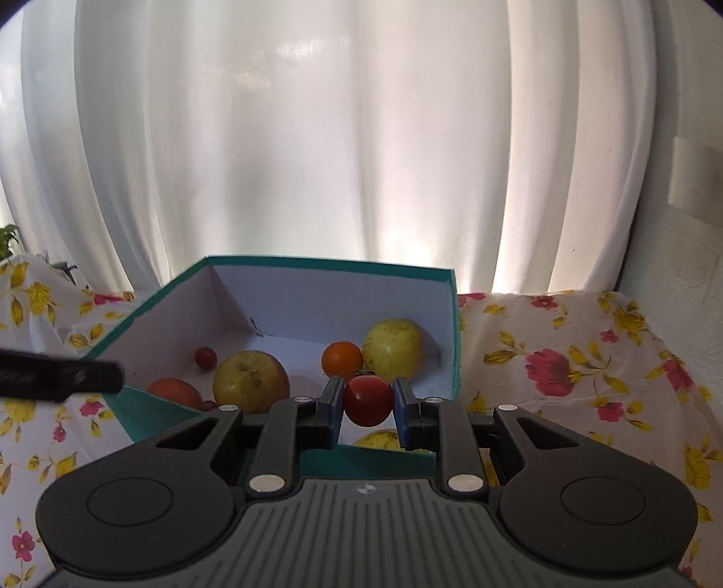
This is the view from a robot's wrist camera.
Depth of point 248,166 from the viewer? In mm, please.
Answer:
~389 millimetres
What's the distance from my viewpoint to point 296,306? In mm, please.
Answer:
~373 millimetres
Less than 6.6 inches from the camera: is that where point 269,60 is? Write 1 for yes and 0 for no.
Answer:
0
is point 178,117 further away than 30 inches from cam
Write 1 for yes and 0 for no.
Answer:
0
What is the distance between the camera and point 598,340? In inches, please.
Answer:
~14.5 inches
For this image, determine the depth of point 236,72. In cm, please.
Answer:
~31.5 centimetres
